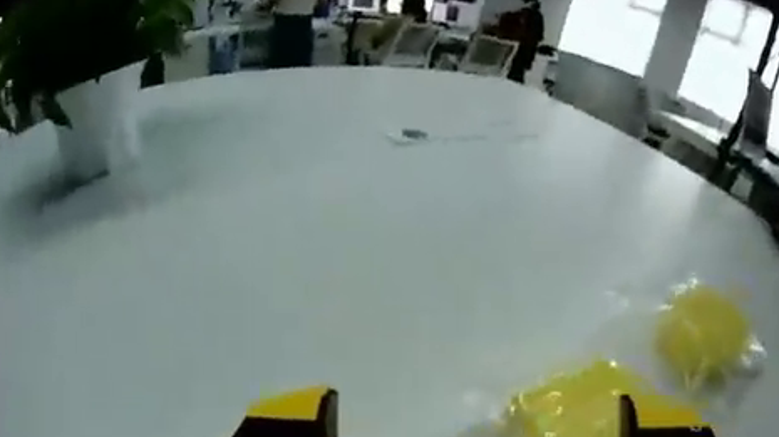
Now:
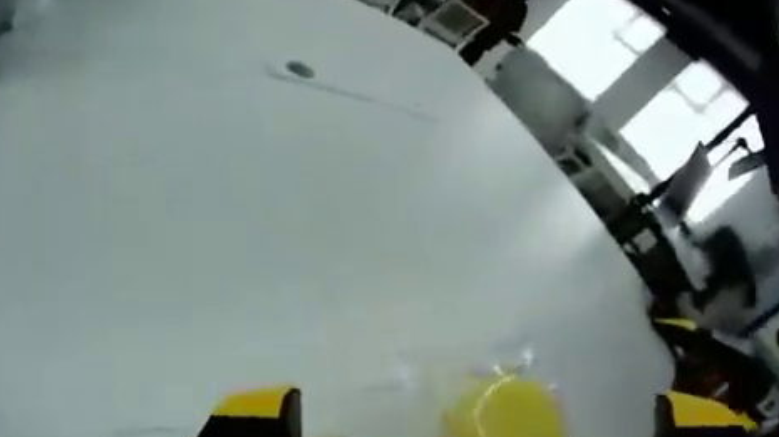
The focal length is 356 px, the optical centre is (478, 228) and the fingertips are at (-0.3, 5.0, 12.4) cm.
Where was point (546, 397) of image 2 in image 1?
[724, 293]
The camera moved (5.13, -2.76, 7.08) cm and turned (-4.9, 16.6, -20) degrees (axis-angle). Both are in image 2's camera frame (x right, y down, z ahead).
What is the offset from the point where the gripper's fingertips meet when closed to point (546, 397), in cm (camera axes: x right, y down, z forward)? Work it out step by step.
In image 1: (724, 293)
Lens distortion: too large to triangulate
Estimated depth: about 22.4 cm
Right of the camera: about 4.7 cm
Down from the camera: about 11.7 cm
From the fingertips = (right, down, depth) - fingertips = (4.7, 11.7, 22.4) - (-0.3, 5.0, 12.4) = (5.0, 6.7, 10.0) cm
Would closing now pinch that exact spot? no
